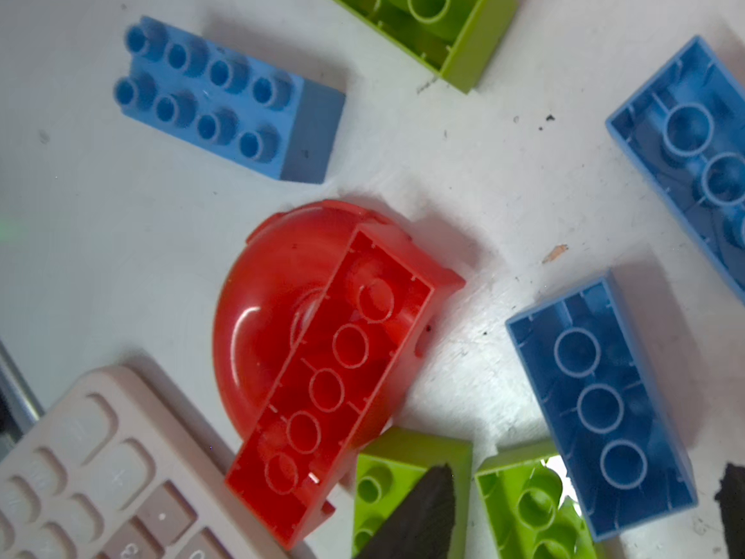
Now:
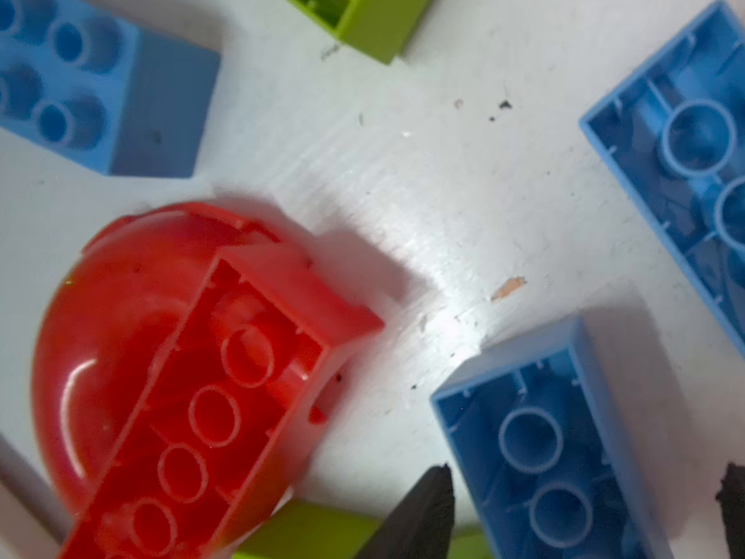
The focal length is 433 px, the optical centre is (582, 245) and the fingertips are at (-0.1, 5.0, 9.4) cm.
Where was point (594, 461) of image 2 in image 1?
[625, 372]
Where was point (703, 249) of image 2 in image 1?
[698, 212]
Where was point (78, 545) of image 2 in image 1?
[249, 448]
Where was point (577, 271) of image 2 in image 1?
[606, 238]
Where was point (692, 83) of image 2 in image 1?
[687, 93]
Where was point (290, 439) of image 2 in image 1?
[400, 367]
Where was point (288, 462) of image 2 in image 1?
[397, 385]
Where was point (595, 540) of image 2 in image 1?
[626, 428]
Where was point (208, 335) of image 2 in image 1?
[347, 287]
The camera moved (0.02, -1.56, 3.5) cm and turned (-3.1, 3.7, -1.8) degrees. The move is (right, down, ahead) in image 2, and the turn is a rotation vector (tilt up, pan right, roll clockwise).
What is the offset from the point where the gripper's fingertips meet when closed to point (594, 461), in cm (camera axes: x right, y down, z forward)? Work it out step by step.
Same point in image 1: (625, 372)
Lens distortion: small
Corrected for the turn = (625, 372) rotated by (3.1, -3.7, 1.8) degrees = (593, 347)
Parallax in y = 347 - 461 = -114 px
Pixels from centre = 347 - 245 = 102 px
Depth = (focal length * move down - pixels from centre * move ahead) / parallax = (433 * (-1.56) - 102 * 3.5) / (-114) = (-675.48 - 357) / (-114) = -1032.48 / (-114) = 9.1 cm
Right of the camera ~ 0.3 cm
Down from the camera ~ 4.2 cm
Offset = (right, down, depth) - fingertips = (0.3, 4.2, 9.1) - (-0.1, 5.0, 9.4) = (0.4, -0.8, -0.3) cm
Would closing now pinch that exact spot? yes
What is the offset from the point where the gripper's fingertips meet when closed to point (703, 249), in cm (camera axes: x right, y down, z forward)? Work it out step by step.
Same point in image 1: (698, 212)
Lens distortion: small
Corrected for the turn = (698, 212) rotated by (3.1, -3.7, 1.8) degrees = (670, 192)
Parallax in y = 192 - 249 = -57 px
Pixels from centre = 192 - 245 = -53 px
Depth = (focal length * move down - pixels from centre * move ahead) / parallax = (433 * (-1.56) - (-53) * 3.5) / (-57) = (-675.48 - (-185.5)) / (-57) = -489.98 / (-57) = 8.6 cm
Right of the camera = (x - centre x) * depth / focal length = (703 - 582) * 8.6 / 433 = 2.4 cm
Down from the camera = (y - centre y) * depth / focal length = (249 - 245) * 8.6 / 433 = 0.1 cm
Offset = (right, down, depth) - fingertips = (2.4, 0.1, 8.6) - (-0.1, 5.0, 9.4) = (2.5, -4.9, -0.8) cm
Would closing now pinch that exact spot? no
